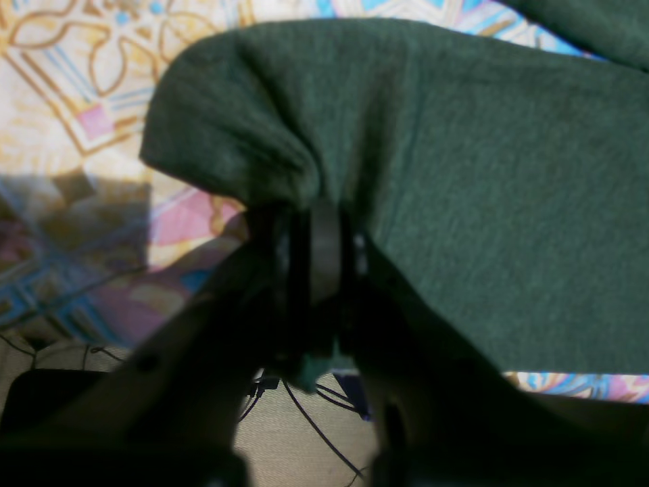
<question>The spot at pixel (166, 366) — depth? Round it. Tell me briefly.</question>
<answer>Maybe 6cm.</answer>
<question>The spot at pixel (378, 196) — depth? Round it. Tell me briefly.</question>
<answer>Maybe 12cm.</answer>
<question>The spot at pixel (376, 190) — depth? Round it. Tell me briefly.</question>
<answer>Maybe 12cm.</answer>
